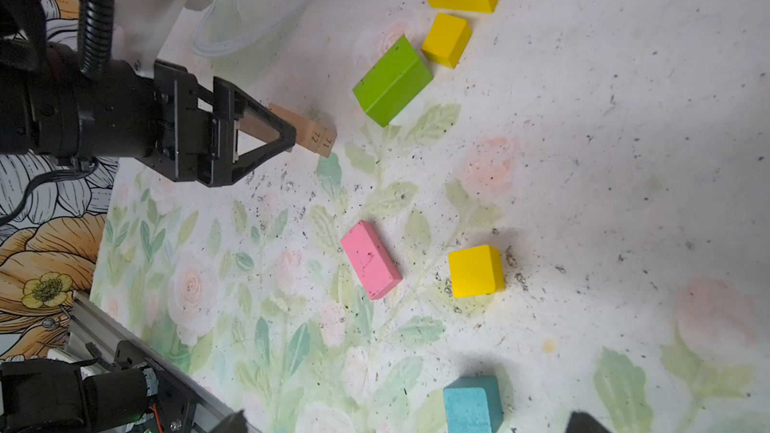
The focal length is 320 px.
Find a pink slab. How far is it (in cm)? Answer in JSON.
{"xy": [363, 246], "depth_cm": 27.9}
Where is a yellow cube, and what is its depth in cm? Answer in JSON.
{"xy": [475, 264], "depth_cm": 21.6}
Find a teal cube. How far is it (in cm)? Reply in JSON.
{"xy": [472, 395], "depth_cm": 20.8}
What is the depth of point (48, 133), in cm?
17.3
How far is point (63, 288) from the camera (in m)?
0.578
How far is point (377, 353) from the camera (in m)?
0.280
